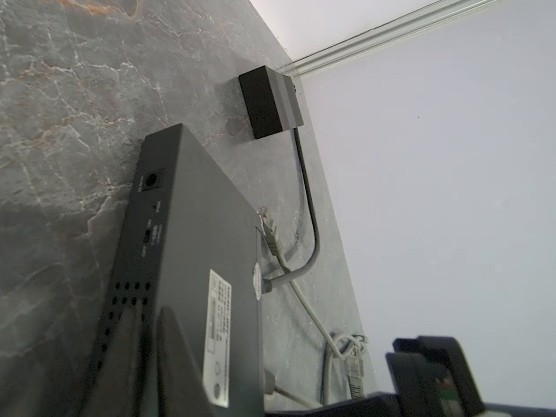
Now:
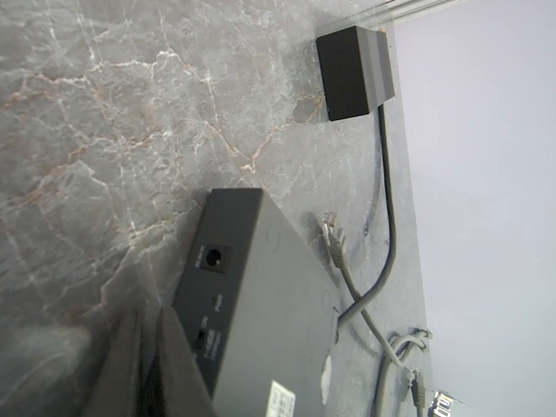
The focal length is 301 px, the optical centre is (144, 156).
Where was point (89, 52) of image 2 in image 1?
[74, 53]
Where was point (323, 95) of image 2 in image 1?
[248, 119]
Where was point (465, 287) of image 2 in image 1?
[388, 294]
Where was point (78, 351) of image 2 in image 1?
[72, 265]
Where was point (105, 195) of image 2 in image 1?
[88, 153]
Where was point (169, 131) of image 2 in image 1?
[132, 119]
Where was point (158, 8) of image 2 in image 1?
[120, 33]
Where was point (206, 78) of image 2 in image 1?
[157, 87]
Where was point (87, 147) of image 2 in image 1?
[75, 117]
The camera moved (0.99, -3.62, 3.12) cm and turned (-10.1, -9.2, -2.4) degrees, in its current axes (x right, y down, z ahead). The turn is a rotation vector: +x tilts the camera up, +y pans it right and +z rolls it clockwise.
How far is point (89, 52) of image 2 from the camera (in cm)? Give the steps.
In image 1: (74, 53)
Lens distortion: small, but non-square pixels can throw off triangulation
Estimated depth ≈ 9.8 cm
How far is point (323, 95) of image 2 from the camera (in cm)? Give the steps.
In image 1: (248, 119)
Lens distortion: small
With the camera's turn undone = (248, 119) rotated by (10.1, 9.2, 2.4) degrees = (314, 64)
Parallax in y = 64 - 95 = -31 px
Pixels from centre = 64 - 156 = -92 px
Depth = (focal length · move down - pixels from centre · move ahead) / parallax = (301 · (-3.62) - (-92) · 3.12) / (-31) = (-1089.62 - (-287.04)) / (-31) = -802.58 / (-31) = 25.9 cm
